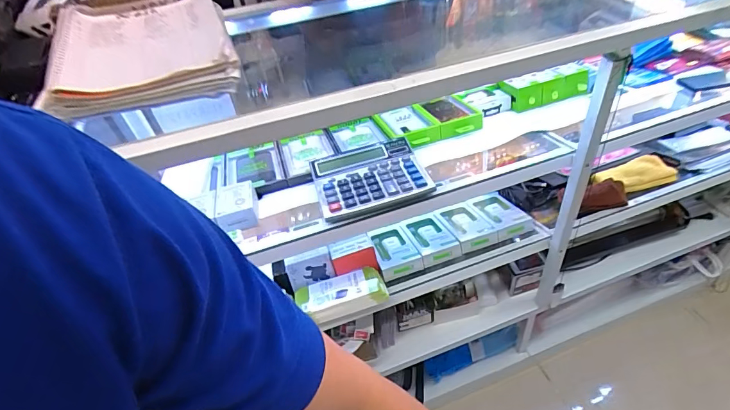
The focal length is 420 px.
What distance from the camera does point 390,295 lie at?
845 mm

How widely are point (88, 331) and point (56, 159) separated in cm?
7.2

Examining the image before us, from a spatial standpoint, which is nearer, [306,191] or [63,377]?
[63,377]

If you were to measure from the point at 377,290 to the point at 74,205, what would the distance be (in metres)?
0.68

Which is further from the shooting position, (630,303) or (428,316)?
(630,303)

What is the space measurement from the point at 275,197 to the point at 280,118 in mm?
312

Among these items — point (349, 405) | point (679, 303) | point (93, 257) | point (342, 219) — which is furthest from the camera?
point (679, 303)

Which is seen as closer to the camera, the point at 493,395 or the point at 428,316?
the point at 428,316

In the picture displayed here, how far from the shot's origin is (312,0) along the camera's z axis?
82.1 centimetres

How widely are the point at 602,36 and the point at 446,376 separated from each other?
1.02 metres

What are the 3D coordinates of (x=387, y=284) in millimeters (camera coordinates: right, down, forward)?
(53, 169, 884)

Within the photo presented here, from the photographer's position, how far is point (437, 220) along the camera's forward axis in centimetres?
101.9

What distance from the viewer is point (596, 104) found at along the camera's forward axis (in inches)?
24.03

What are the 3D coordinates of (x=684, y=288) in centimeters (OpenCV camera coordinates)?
(111.1, 29.1, 132.9)

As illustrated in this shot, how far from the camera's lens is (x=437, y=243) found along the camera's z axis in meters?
0.92

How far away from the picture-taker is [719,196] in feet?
3.80

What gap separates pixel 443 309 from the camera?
1.04m

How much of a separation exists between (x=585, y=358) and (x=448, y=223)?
741 mm

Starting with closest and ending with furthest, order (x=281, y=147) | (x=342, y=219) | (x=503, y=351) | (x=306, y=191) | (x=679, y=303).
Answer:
(x=342, y=219)
(x=306, y=191)
(x=281, y=147)
(x=503, y=351)
(x=679, y=303)

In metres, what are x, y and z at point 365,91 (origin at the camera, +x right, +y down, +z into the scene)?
(0.004, -0.141, 0.525)

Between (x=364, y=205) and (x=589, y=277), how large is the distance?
777mm

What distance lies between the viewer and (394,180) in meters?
0.72

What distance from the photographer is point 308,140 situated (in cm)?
94.5
